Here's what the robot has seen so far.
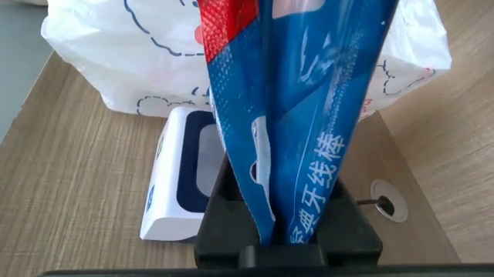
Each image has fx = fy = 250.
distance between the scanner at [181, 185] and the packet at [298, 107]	0.112 metres
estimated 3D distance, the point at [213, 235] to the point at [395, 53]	0.211 metres
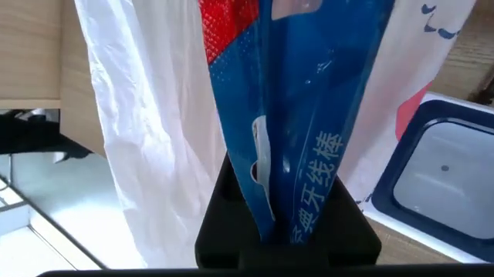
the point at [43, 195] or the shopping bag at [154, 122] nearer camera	the shopping bag at [154, 122]
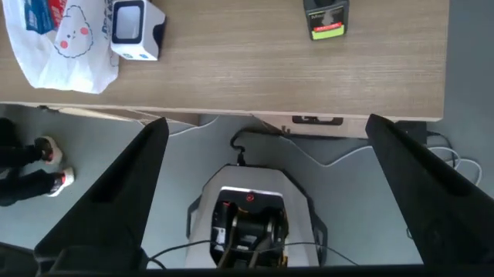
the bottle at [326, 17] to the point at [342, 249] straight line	0.997 metres
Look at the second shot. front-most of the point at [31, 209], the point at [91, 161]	the point at [91, 161]
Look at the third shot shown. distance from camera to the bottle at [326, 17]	0.384 metres
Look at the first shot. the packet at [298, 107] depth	0.062 metres
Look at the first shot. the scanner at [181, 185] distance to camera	0.154 metres
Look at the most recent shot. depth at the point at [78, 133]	1.589 metres
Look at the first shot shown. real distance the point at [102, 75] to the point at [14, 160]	0.083 metres
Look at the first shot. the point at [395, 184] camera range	0.345 metres
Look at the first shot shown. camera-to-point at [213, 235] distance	0.073 metres
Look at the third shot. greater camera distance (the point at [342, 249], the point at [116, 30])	the point at [342, 249]
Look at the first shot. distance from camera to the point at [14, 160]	0.169 metres
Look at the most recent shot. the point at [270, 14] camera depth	0.492 metres
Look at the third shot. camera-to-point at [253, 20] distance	0.503 metres
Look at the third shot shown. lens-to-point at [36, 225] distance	1.632 metres
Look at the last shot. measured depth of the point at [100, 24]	0.533 metres
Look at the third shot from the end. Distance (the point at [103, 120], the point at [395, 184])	0.361 metres
